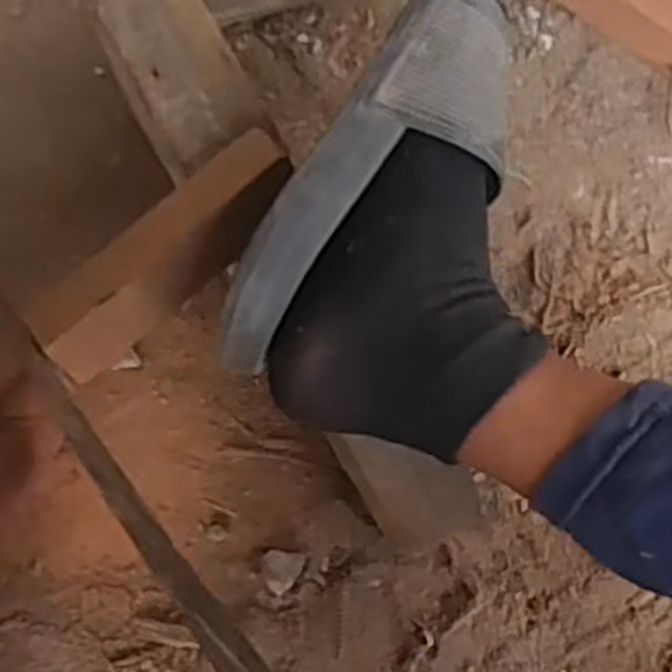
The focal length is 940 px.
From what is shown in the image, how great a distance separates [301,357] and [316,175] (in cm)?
8.4

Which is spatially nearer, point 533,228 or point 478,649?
point 478,649

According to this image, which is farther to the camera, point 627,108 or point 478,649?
point 627,108

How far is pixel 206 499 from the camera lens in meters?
0.616

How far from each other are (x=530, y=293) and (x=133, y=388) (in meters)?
0.270

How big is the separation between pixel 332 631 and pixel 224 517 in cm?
10.2

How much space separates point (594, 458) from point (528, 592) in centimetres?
21.4

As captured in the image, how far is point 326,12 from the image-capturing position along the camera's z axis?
26.91 inches

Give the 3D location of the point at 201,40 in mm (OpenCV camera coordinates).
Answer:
(-70, -158, 554)

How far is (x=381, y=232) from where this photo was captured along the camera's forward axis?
46.3cm

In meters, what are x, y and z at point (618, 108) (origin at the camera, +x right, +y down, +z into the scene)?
(0.200, -0.158, 0.673)

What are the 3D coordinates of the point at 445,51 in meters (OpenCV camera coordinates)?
(0.054, -0.133, 0.468)

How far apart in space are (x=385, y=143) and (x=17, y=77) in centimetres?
31.7

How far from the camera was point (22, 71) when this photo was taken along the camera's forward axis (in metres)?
0.667

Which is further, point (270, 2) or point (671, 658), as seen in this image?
point (270, 2)

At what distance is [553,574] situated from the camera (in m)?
0.595

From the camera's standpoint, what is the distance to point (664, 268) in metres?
0.649

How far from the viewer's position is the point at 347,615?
595 millimetres

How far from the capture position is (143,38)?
0.554 meters

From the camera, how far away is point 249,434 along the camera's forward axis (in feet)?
2.044

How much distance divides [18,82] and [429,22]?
316mm
